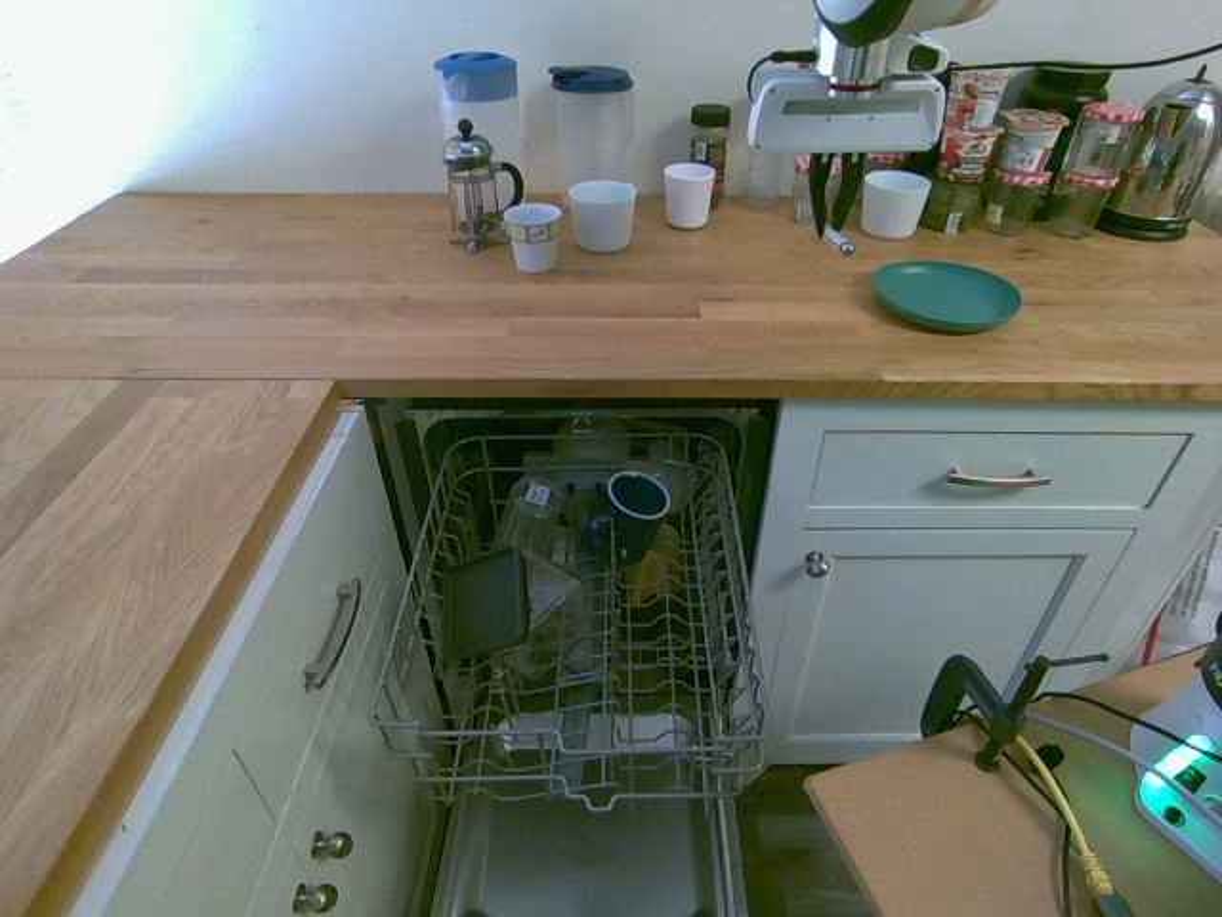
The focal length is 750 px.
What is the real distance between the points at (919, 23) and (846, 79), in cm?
11.6
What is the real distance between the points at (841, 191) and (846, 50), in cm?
15.3
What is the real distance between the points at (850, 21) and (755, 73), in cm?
17.4
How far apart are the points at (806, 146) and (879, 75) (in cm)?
9.4
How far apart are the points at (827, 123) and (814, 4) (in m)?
0.171
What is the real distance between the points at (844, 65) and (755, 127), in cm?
10.1
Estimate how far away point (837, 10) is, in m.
0.608
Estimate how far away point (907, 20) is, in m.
0.611
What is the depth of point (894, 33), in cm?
62.5
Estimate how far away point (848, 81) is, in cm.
74.9
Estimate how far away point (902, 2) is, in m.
0.582
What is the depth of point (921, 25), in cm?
63.1
